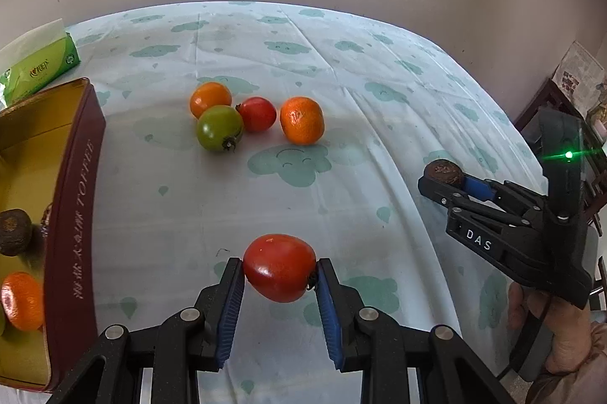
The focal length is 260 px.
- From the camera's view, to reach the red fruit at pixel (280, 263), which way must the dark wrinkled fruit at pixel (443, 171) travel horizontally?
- Left.
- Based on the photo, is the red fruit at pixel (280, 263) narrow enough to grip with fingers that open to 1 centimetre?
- No.
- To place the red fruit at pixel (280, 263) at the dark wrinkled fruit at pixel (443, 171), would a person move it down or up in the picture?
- Up.
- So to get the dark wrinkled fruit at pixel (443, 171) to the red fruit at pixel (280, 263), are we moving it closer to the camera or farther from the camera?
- Closer.
